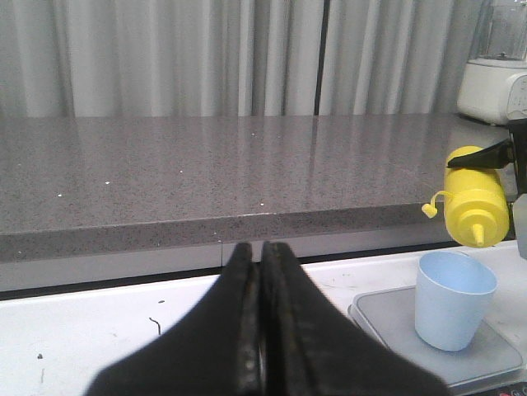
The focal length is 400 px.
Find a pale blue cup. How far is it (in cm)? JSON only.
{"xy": [450, 323], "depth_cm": 40.7}
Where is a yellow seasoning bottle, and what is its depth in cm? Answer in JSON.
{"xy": [476, 212], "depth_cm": 42.9}
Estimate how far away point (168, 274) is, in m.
0.587
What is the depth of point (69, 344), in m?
0.465
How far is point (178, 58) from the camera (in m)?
1.104
